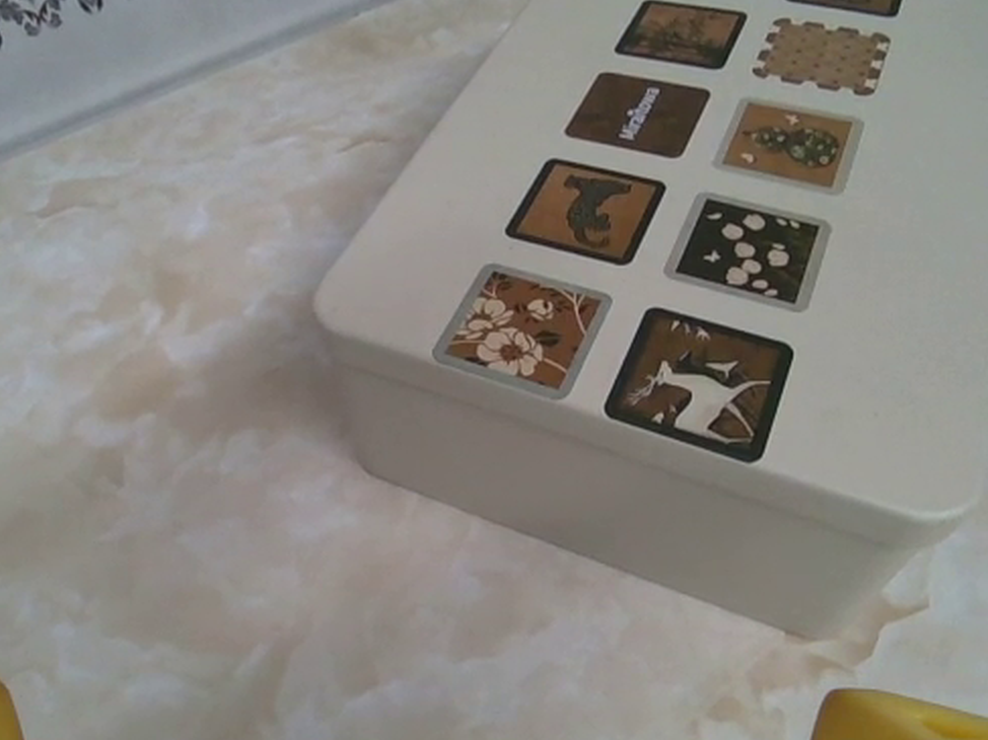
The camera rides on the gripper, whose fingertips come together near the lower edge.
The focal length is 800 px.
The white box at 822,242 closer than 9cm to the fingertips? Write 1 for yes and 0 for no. 0
